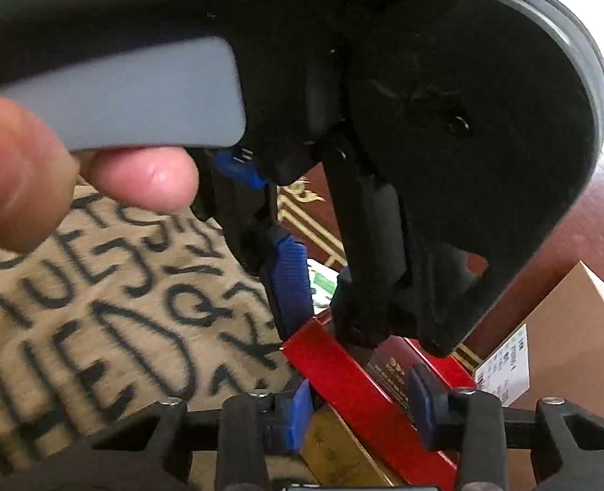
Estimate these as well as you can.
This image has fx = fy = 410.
Input: With the spot at x=185, y=313 as zero, what's the depth of the spot at x=224, y=291?
Options: 0.4 centimeters | 3.1 centimeters | 1.6 centimeters | 0.8 centimeters
Output: 3.1 centimeters
Input: please estimate depth for the spot at x=149, y=430
Options: 1.6 centimeters | 3.6 centimeters | 17.3 centimeters | 7.9 centimeters
Output: 7.9 centimeters
Input: Estimate the distance between the camera and the spot at x=182, y=321.
Options: 9.8 centimeters | 19.7 centimeters | 2.4 centimeters | 4.9 centimeters
Output: 19.7 centimeters
